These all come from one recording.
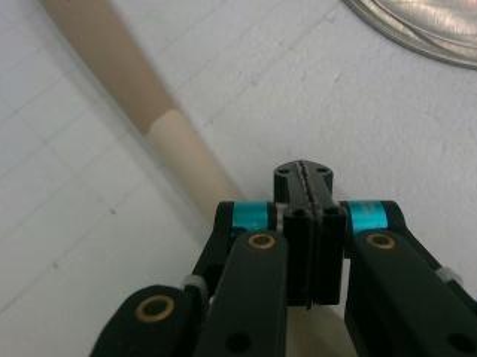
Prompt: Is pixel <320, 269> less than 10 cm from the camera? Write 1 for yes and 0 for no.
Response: 1

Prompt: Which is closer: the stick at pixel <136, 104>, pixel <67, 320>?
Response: Pixel <67, 320>.

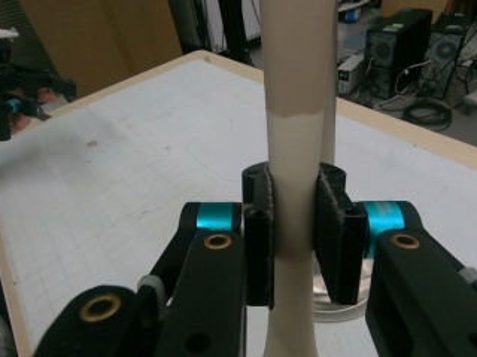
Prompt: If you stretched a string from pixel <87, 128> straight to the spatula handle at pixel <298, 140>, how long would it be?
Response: 65.5 cm.

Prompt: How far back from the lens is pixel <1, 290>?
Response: 48.4 cm.

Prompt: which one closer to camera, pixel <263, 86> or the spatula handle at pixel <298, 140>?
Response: The spatula handle at pixel <298, 140>.

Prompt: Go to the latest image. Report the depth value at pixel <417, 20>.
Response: 156.7 cm.

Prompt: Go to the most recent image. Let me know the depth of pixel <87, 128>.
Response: 65.2 cm.

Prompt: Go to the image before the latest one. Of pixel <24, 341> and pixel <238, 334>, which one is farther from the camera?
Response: Pixel <24, 341>.

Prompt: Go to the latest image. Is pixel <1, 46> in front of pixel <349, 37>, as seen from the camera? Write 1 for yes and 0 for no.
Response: 1

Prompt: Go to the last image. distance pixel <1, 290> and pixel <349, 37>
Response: 264.6 cm.

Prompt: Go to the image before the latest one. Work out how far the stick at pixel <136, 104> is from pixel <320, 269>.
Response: 9.4 cm.

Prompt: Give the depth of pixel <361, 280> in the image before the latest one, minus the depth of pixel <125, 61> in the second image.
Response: -200.4 cm.

